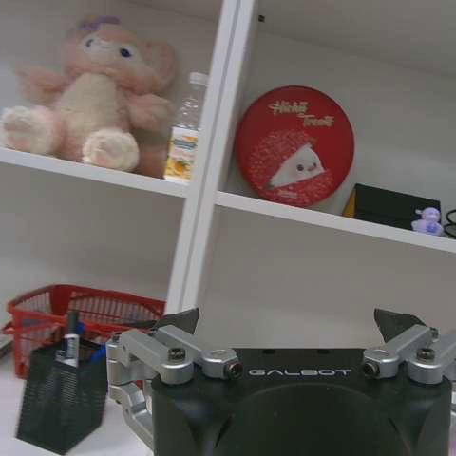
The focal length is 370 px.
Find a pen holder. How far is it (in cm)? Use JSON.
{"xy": [63, 401], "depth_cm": 44.8}
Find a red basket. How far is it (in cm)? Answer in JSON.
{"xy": [97, 304], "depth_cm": 72.4}
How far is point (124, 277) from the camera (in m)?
0.74
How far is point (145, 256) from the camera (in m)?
0.74
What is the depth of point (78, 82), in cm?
60.1
